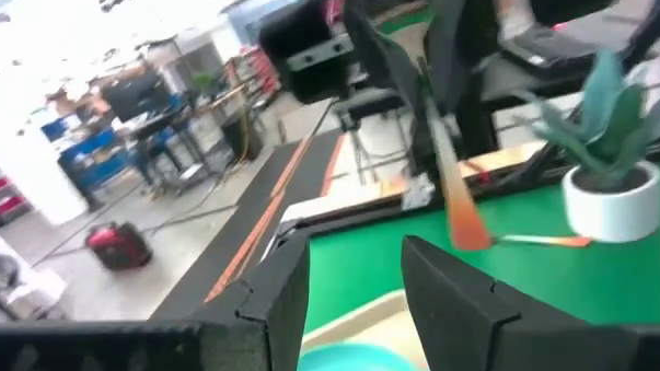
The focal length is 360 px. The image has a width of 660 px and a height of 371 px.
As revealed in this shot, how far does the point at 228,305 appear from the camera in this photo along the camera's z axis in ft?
0.20

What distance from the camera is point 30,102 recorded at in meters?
4.52

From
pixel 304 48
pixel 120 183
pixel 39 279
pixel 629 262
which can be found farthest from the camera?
pixel 120 183

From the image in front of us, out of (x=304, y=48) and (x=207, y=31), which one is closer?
(x=304, y=48)

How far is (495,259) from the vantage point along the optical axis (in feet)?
1.67

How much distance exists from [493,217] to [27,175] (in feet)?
19.71

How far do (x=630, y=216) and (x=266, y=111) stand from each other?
18.185 feet

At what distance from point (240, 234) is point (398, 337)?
2.60 metres

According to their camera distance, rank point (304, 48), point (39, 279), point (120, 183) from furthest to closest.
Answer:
point (120, 183)
point (39, 279)
point (304, 48)

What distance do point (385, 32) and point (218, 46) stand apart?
5.46 metres

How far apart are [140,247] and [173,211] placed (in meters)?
0.92

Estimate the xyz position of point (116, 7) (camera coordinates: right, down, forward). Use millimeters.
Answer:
(-2781, -2322, 4536)

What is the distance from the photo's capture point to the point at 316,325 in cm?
53.6

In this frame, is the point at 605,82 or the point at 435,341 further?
the point at 605,82

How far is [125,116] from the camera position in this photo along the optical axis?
13.619 ft

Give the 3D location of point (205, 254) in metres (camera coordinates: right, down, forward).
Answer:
(-1.021, 0.563, 2.871)

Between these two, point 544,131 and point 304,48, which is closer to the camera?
point 304,48

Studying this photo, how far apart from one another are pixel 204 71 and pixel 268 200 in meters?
2.81

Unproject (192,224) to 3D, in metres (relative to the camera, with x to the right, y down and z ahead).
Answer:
(-1.379, 0.393, 3.510)

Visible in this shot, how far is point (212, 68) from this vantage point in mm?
5017

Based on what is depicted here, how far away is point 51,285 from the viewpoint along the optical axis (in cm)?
309.3

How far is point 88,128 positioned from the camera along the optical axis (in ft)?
15.96

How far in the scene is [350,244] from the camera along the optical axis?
68.4 cm
